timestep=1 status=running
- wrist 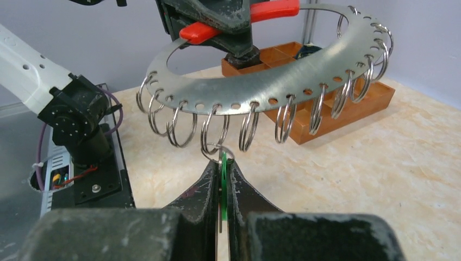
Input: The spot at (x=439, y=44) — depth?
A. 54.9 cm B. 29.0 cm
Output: A.
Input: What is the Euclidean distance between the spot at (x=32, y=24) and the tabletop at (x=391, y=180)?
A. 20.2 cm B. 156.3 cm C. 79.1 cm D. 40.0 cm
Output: C.
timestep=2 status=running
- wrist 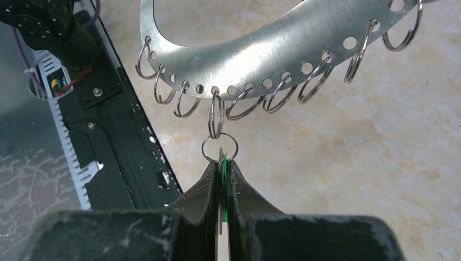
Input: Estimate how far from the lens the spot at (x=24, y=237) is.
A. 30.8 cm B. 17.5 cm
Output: A.
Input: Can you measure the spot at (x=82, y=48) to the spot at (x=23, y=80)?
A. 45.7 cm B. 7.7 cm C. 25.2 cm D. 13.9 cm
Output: D.
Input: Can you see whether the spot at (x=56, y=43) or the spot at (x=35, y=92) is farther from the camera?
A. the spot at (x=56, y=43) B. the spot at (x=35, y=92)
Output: B.
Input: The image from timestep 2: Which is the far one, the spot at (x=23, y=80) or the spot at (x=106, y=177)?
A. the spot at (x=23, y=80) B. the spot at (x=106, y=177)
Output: A.
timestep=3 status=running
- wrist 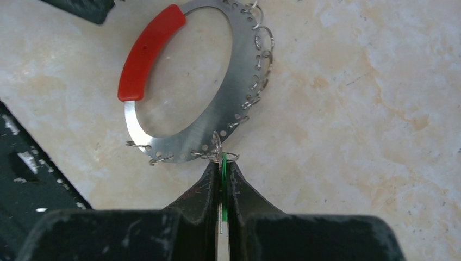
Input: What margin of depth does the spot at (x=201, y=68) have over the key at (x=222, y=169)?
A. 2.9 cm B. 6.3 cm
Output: B.
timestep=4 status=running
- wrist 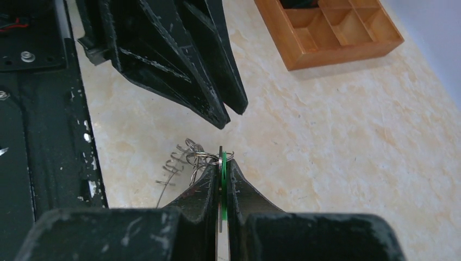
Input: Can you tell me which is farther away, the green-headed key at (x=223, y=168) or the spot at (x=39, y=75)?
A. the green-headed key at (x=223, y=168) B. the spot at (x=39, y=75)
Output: B.
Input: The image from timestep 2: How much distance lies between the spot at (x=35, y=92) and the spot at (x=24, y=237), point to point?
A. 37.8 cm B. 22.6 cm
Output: B.
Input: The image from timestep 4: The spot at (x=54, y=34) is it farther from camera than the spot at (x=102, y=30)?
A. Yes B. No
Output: A.
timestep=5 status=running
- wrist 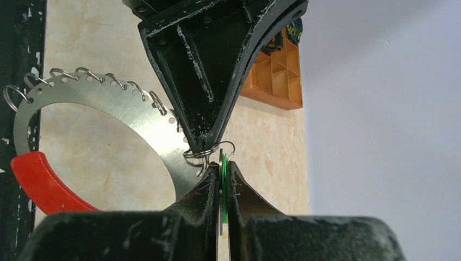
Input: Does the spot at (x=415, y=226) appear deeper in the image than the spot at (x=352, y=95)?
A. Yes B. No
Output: B.
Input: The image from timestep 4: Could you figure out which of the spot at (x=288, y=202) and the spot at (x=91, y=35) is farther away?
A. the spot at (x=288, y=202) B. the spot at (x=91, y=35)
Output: A.
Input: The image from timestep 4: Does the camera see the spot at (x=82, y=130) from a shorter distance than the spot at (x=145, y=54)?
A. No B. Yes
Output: A.
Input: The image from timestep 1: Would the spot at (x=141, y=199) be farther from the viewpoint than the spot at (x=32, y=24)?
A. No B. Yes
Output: A.
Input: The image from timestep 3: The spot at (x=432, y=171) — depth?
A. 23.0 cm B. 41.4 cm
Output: A.
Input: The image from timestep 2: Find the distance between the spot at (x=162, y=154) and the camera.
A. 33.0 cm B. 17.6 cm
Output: A.
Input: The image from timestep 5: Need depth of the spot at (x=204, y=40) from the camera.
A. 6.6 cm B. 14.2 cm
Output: B.
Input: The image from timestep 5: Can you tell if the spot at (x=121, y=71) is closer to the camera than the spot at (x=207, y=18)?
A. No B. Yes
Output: A.
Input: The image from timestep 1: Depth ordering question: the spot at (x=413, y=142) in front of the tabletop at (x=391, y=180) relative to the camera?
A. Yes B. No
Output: B.
